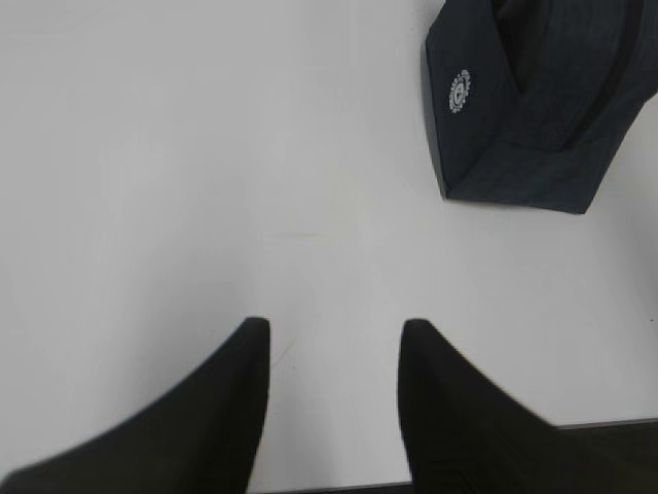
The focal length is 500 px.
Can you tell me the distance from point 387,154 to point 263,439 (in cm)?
26.8

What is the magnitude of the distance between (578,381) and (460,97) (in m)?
0.239

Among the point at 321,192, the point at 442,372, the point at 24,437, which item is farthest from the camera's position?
the point at 321,192

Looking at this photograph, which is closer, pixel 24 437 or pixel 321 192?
pixel 24 437

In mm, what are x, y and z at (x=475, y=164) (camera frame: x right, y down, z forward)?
(118, -53, 408)

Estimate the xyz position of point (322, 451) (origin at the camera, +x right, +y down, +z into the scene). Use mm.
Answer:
(-4, 142, 328)

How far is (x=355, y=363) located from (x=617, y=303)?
0.699ft

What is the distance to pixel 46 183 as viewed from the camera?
42.6 centimetres

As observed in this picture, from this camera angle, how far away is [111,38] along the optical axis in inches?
20.79

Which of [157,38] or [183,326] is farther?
[157,38]

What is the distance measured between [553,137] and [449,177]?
0.092 meters

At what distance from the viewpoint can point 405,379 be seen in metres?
0.112

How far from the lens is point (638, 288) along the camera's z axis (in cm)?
40.6

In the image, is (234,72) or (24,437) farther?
(234,72)

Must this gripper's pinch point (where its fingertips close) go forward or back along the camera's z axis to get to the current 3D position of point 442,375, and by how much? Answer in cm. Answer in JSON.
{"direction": "back", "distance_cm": 3.1}

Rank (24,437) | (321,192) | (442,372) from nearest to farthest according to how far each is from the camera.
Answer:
1. (442,372)
2. (24,437)
3. (321,192)

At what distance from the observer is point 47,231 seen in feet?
1.322

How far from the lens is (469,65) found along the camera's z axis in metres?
0.416

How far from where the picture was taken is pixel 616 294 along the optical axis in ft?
1.320

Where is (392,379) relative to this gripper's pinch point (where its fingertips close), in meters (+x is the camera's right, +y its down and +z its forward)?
(0.042, 0.073, 0.236)

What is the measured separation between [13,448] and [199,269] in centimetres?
16.2

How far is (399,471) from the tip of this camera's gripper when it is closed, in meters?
0.241

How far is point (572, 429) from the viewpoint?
347 millimetres

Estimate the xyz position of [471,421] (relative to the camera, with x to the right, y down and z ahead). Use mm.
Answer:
(21, 28, 75)

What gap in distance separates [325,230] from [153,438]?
35.6 centimetres

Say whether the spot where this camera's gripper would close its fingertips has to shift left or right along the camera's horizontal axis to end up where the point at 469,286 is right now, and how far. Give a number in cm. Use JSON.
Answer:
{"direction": "right", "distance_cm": 10.9}

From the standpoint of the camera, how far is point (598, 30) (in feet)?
1.035
